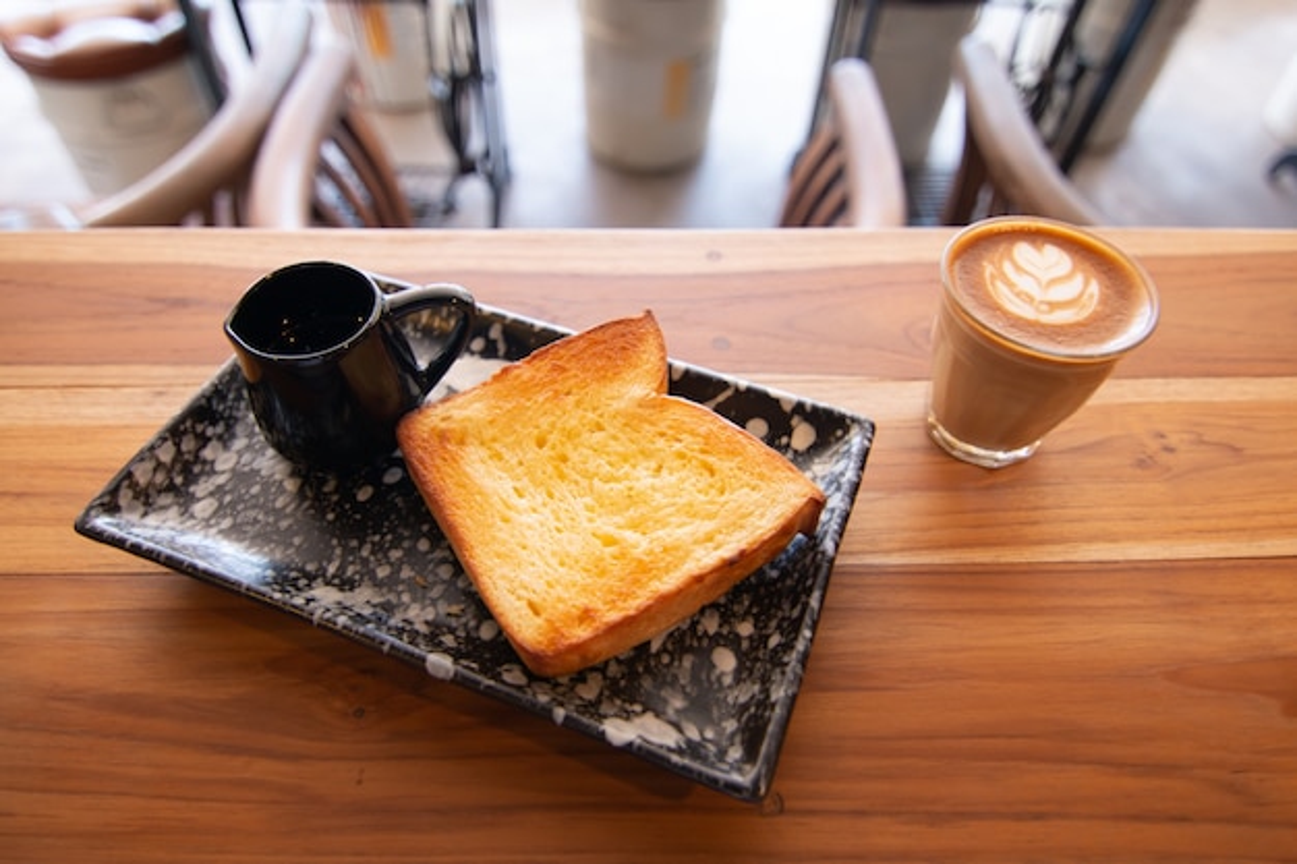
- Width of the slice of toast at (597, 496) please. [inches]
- Somewhere near 4.6 in.
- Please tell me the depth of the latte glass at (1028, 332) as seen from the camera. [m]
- Depth: 0.306 m.
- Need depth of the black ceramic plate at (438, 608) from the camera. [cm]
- Close to 29.0 cm.
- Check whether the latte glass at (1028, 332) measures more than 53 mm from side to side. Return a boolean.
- True
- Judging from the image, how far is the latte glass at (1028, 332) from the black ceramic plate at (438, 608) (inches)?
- Somewhere around 8.3 in.
